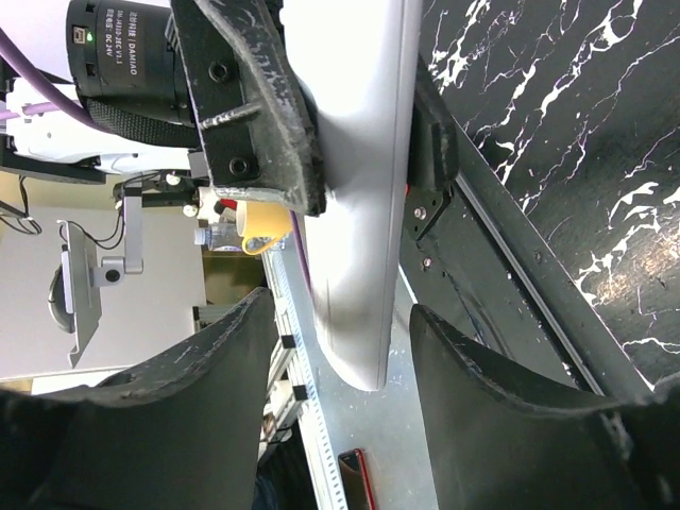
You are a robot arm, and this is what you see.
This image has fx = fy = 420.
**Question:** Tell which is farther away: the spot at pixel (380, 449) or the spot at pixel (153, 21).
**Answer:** The spot at pixel (380, 449)

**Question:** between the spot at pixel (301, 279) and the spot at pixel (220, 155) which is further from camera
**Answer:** The spot at pixel (301, 279)

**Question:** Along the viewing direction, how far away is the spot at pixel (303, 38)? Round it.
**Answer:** 8 cm

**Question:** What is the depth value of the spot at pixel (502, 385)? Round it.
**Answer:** 8 cm

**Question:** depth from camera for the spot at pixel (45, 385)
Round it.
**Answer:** 184 cm

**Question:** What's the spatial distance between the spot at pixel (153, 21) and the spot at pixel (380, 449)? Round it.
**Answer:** 52 cm

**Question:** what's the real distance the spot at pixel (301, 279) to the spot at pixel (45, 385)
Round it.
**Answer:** 171 cm

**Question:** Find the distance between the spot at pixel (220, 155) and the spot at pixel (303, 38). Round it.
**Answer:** 7 cm

